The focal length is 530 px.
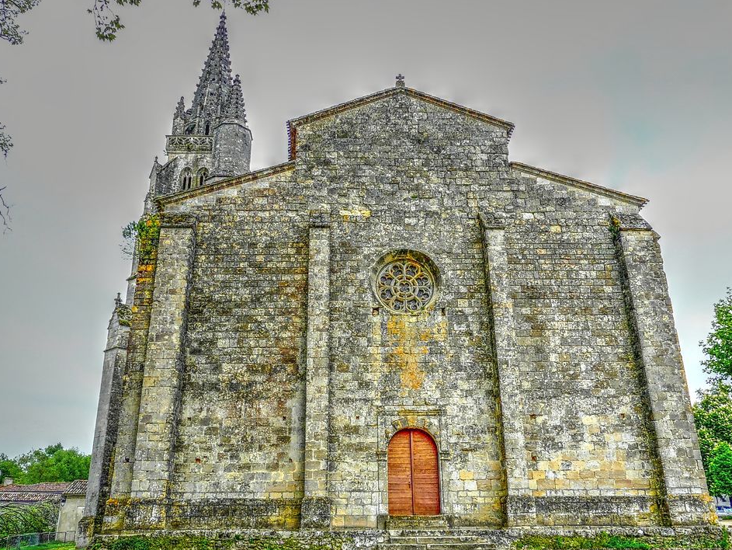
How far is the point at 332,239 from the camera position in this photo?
1401 centimetres

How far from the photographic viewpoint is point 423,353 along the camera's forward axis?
1309 centimetres

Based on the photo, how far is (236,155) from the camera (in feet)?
90.0

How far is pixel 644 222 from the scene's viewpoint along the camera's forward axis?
1442 cm

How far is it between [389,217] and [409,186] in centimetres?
109

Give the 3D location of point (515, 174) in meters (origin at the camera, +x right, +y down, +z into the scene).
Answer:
(4.15, -2.80, 14.85)

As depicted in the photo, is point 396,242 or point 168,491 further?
point 396,242

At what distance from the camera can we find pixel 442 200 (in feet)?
47.8

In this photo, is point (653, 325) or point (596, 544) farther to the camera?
point (653, 325)

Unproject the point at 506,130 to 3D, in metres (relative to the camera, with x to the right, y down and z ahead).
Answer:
(4.06, -4.19, 15.42)

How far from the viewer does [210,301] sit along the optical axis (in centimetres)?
1329

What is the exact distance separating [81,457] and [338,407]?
216 feet

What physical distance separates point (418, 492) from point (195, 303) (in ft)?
23.0

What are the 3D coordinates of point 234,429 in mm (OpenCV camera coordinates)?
(-3054, 3578, 12235)

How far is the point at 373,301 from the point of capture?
531 inches

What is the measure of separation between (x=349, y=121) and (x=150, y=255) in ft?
21.6

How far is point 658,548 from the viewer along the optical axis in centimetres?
1106

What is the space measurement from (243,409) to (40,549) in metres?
15.4

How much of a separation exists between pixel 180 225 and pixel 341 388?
5.90 m

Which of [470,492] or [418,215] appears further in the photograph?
[418,215]

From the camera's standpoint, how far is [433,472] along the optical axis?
12.3m
